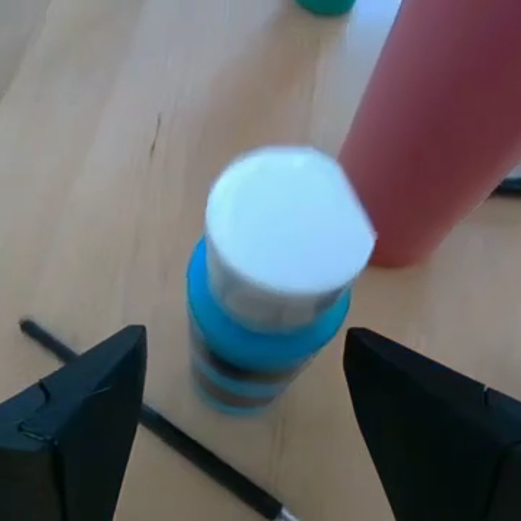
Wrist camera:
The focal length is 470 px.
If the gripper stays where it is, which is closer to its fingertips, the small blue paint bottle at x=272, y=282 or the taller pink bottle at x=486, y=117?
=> the small blue paint bottle
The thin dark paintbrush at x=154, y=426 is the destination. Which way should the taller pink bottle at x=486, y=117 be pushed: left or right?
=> left
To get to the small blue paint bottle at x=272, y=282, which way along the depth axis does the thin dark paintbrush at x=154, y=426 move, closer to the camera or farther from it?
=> closer
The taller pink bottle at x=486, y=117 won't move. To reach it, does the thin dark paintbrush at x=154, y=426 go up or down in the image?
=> up
